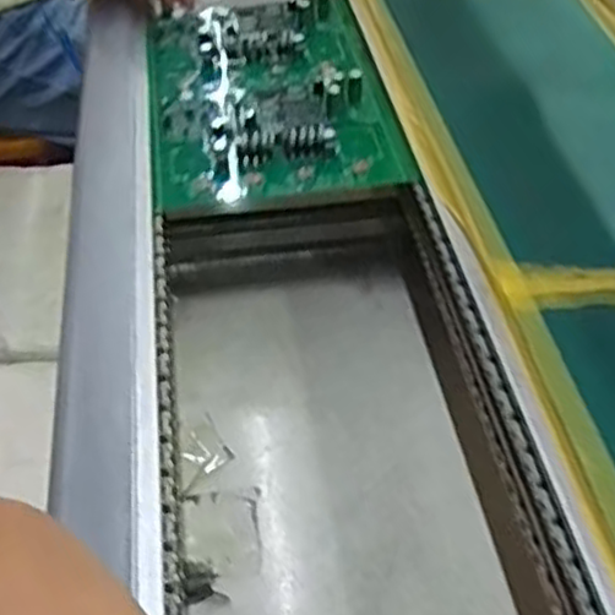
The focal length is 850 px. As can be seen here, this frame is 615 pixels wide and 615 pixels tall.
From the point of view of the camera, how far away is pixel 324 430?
0.53 metres

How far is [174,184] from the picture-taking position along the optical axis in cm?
54.6

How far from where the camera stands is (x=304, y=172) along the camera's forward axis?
546 mm

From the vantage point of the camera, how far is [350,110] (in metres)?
0.60

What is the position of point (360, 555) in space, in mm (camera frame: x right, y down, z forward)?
(29, 137, 462)

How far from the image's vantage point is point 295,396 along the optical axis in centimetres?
55.5

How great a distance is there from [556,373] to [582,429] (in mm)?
34

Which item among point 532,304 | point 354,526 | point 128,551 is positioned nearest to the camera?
point 128,551

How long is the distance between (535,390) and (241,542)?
18.4 cm

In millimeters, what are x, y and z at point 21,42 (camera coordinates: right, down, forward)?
(-354, -328, 1053)

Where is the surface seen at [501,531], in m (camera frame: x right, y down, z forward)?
(0.109, 0.126, 0.474)

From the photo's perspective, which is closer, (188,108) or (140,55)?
(188,108)

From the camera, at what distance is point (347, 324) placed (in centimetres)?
60.0

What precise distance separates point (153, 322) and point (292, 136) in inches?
6.80

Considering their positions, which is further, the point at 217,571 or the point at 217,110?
the point at 217,110

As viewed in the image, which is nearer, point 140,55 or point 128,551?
point 128,551

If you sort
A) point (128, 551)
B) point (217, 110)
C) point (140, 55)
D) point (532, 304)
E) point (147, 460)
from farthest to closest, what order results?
point (140, 55), point (217, 110), point (532, 304), point (147, 460), point (128, 551)

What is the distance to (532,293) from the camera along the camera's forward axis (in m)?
0.44

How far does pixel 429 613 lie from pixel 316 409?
156mm

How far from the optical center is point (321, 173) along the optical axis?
1.787 feet

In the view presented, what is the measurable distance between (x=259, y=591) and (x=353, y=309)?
0.753ft

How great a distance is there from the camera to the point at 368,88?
601 millimetres

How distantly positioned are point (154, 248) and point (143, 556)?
20.8 cm
